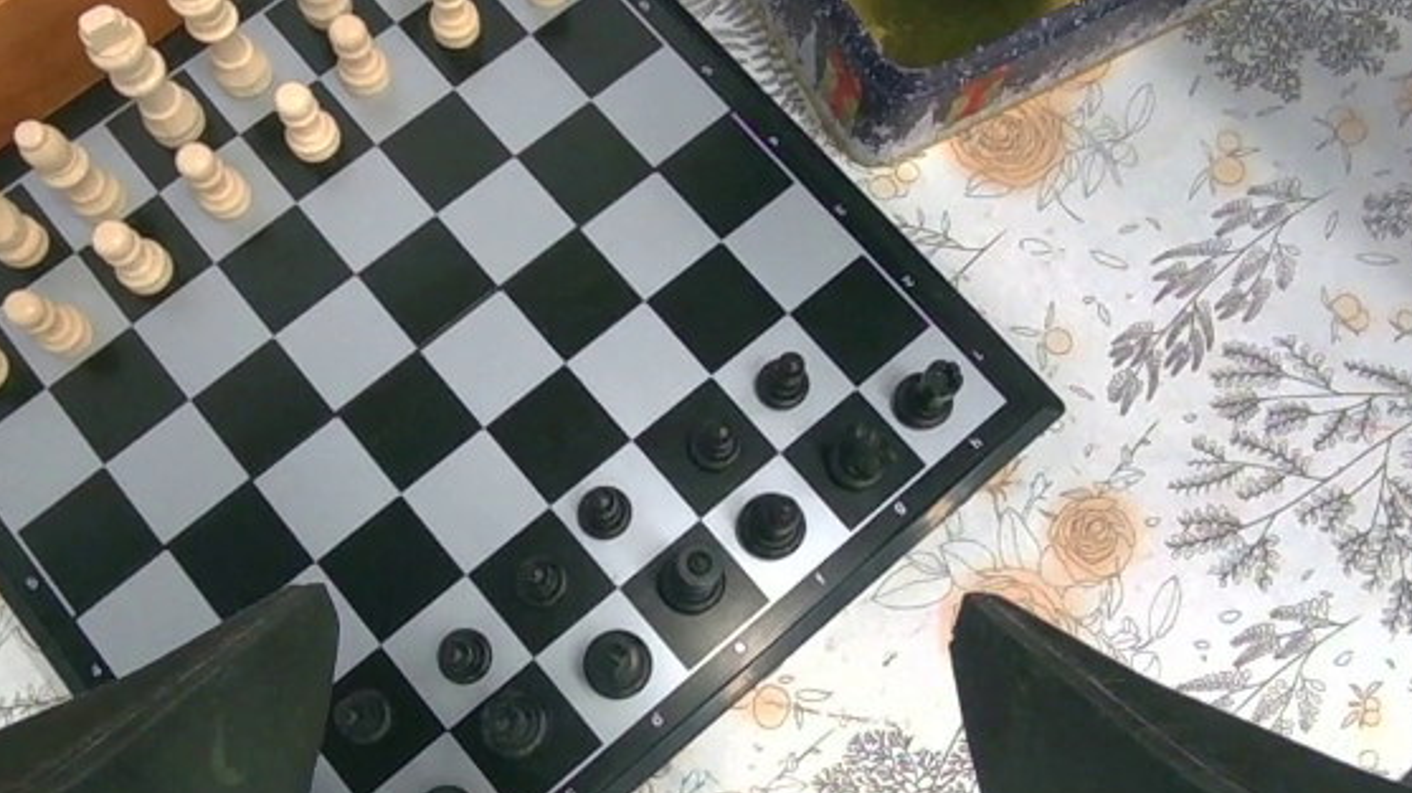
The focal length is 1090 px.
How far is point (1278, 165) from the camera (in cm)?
37.0
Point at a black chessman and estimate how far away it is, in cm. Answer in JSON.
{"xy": [924, 399], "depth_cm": 31.5}
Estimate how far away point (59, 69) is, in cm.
35.3
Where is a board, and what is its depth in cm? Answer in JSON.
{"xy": [447, 348], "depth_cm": 33.3}
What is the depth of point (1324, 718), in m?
0.331
